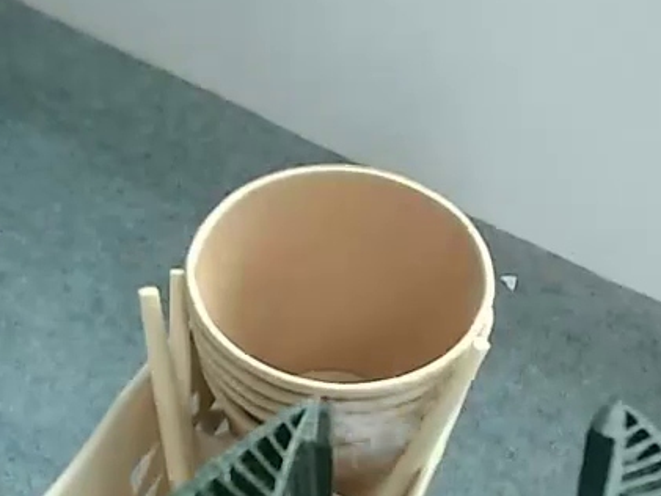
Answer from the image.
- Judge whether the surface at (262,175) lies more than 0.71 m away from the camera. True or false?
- False
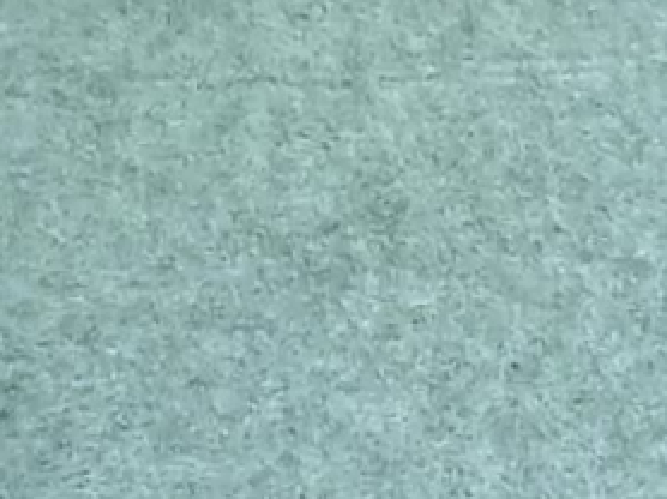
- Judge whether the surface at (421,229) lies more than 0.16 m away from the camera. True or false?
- True
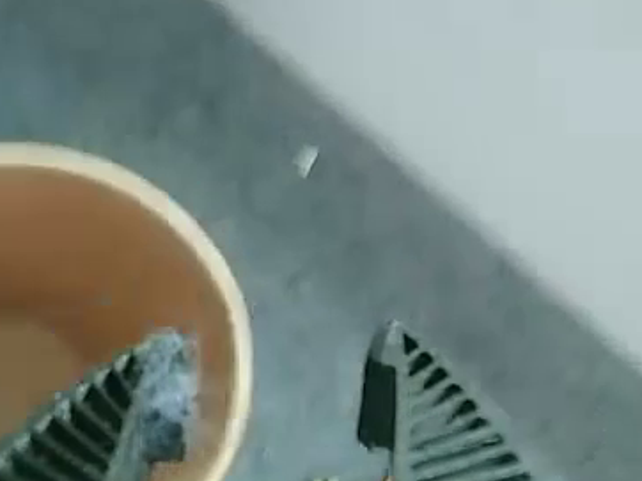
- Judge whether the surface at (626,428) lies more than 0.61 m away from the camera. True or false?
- False
